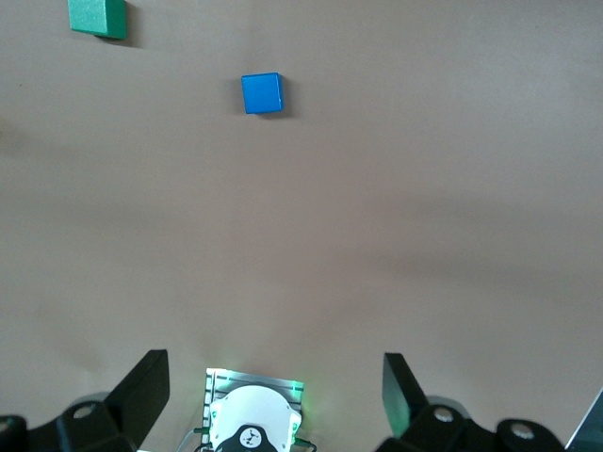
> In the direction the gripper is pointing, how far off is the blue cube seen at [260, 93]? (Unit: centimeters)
35.7
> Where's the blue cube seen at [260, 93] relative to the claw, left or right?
left
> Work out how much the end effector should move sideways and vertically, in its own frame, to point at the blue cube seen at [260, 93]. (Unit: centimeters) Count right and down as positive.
[-4.5, -20.2]
